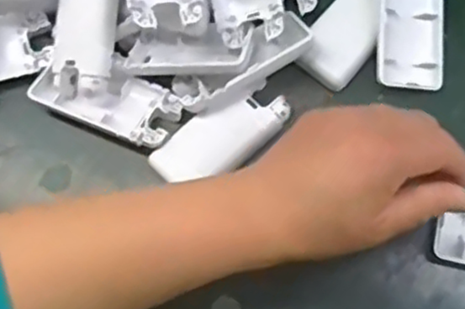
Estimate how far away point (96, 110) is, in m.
0.424
